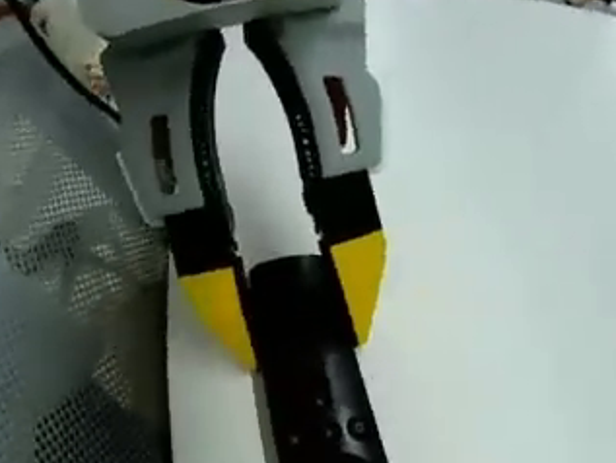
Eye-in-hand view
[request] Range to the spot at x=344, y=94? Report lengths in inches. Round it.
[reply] 5 inches
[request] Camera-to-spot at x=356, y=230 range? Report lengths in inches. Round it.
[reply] 6 inches
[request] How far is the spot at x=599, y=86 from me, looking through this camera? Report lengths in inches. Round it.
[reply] 14 inches
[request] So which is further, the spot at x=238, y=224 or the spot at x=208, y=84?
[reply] the spot at x=238, y=224
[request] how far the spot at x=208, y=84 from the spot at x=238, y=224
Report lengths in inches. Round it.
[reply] 4 inches
